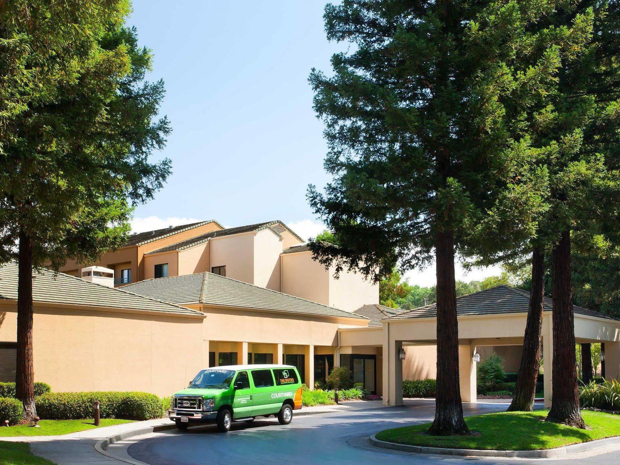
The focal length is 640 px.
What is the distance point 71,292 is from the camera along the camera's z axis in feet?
82.8

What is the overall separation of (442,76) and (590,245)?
974cm

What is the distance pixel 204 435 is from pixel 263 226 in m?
27.6

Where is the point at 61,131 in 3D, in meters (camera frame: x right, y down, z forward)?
(-5.08, -2.07, 12.97)

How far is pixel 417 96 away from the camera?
18.3 metres

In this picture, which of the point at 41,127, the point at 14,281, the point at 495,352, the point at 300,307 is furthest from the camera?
the point at 495,352

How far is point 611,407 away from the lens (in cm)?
2533

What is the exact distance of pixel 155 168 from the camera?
19.1m

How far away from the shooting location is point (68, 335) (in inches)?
949

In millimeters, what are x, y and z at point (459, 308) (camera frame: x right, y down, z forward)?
(7292, 3710, 31271)

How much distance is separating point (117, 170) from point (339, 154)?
21.4ft

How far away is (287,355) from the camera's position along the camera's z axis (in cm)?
3639

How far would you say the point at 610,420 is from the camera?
855 inches

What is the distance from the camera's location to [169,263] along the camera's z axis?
45870 mm

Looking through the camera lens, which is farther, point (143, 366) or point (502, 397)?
point (502, 397)

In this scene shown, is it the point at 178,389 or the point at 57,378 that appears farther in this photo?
the point at 178,389

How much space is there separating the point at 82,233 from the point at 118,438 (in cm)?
653

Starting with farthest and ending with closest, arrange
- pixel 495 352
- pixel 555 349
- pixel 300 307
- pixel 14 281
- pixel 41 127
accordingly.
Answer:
pixel 495 352, pixel 300 307, pixel 14 281, pixel 555 349, pixel 41 127

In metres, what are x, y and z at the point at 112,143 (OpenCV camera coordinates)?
(-4.85, -2.19, 15.64)

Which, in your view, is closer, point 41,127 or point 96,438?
point 41,127

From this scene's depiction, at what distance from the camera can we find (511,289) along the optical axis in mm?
31304

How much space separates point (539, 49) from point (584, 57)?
299 centimetres

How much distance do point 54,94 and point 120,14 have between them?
86.6 inches
